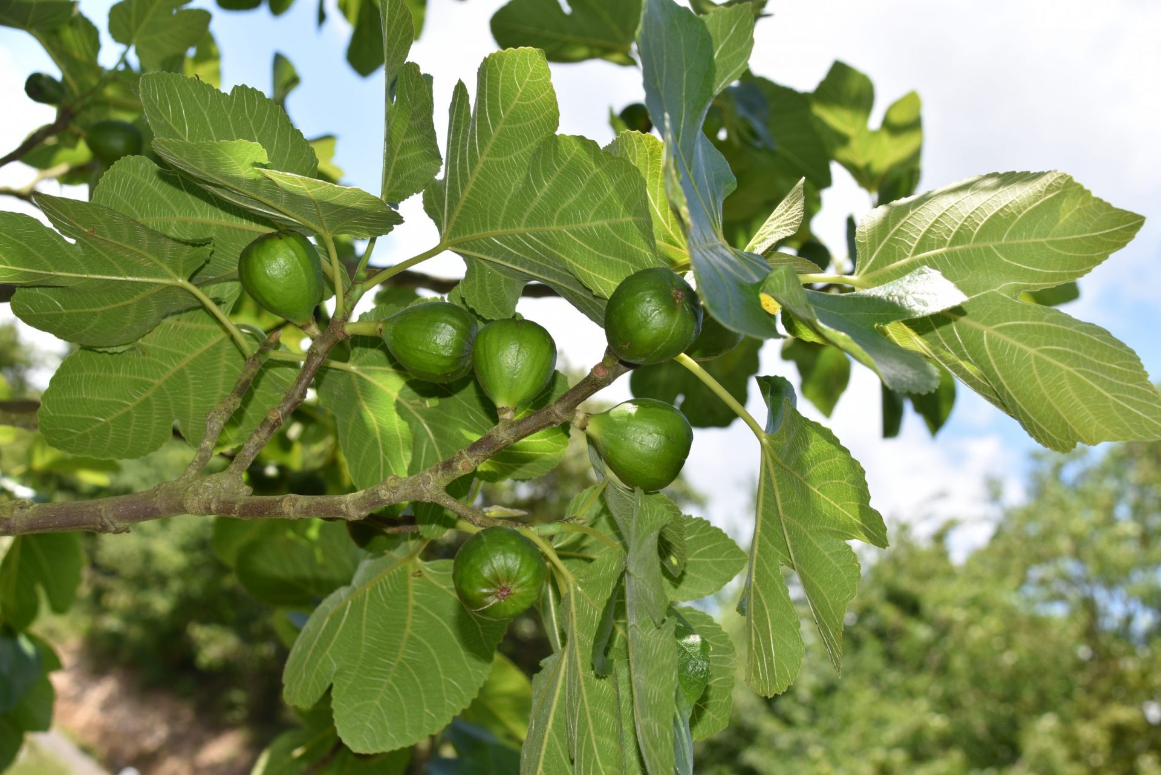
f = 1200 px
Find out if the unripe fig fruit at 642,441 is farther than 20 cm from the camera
Yes.
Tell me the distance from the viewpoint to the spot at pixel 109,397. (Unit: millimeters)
627 mm.
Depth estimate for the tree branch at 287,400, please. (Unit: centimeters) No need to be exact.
53 cm.
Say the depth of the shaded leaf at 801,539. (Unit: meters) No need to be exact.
0.52 m.
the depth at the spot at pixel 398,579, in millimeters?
628 mm.
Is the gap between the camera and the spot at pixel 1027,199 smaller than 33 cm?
No.
